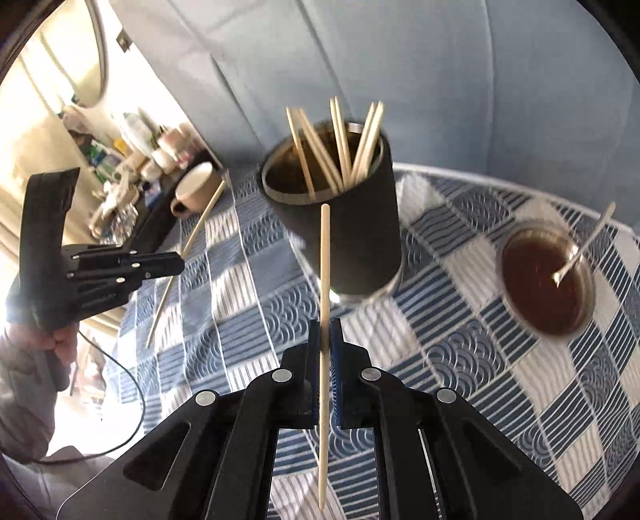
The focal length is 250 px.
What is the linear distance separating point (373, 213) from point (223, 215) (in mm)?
357

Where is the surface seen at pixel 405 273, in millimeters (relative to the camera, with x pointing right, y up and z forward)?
(99, -9, 272)

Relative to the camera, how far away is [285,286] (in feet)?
1.04

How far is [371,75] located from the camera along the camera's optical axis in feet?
0.76

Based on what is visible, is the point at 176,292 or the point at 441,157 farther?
the point at 176,292

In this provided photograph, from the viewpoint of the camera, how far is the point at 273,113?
0.35 m

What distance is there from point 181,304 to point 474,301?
0.42 meters

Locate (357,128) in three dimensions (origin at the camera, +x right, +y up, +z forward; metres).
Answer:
(0.032, 0.115, 0.182)

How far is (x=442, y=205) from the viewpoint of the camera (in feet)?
0.98

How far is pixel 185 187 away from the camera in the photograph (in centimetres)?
45.4

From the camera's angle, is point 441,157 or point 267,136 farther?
point 267,136

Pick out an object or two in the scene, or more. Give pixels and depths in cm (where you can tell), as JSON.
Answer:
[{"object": "metal spoon", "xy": [580, 247]}, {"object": "cluttered shelf", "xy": [132, 159], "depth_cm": 54.5}, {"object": "beige mug", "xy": [196, 191], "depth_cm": 41.6}, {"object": "dark cylindrical holder", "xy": [344, 223], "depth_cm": 16.6}]

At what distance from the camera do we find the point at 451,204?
295 mm

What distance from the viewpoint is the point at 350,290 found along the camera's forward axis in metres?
0.25

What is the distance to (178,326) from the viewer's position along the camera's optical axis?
0.34 metres

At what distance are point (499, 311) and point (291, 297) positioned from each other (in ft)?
0.81

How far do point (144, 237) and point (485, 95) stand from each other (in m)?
0.65

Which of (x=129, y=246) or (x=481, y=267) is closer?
(x=481, y=267)
